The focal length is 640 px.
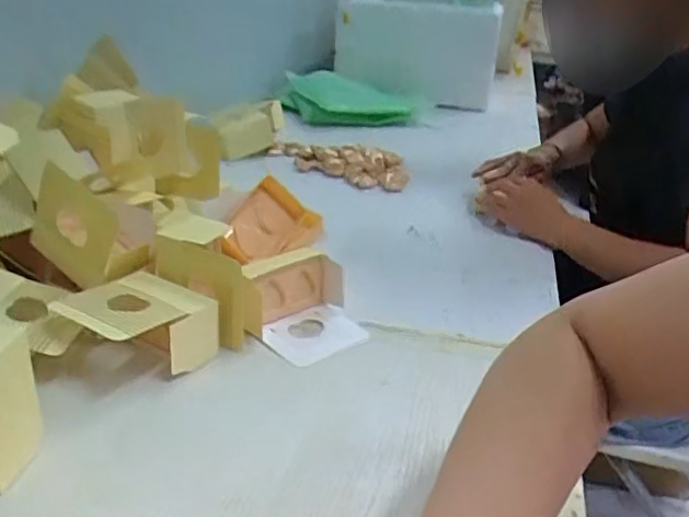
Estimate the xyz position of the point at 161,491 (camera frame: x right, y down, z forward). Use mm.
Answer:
(-124, 158, 435)

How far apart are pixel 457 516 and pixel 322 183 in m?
0.862

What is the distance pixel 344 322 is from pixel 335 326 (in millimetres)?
12

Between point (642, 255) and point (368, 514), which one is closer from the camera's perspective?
point (368, 514)

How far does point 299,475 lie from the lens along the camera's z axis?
1.514 ft

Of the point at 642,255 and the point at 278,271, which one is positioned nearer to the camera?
the point at 278,271

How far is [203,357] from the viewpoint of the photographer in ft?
1.853

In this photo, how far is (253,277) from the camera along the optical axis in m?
0.625

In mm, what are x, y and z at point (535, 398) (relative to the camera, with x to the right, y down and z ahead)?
(103, 76, 344)

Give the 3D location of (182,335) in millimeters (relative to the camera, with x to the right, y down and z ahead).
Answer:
(-137, 65, 541)

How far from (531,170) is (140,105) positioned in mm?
602

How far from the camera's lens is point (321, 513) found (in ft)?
1.421

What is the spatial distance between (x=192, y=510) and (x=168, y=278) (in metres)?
0.256

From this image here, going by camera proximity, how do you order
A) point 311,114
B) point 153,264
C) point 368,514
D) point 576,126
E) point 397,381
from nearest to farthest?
point 368,514 → point 397,381 → point 153,264 → point 576,126 → point 311,114

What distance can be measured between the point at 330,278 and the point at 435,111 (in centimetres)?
110.2

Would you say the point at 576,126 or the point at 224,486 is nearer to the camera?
the point at 224,486

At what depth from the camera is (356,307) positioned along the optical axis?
27.76 inches

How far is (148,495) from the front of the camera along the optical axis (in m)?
0.430

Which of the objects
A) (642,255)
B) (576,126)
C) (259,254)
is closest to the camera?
(259,254)

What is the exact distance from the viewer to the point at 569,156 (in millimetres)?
1108

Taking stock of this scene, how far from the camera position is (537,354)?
1.220 ft

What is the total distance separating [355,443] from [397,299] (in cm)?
27.2

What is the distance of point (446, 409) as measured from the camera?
524 mm
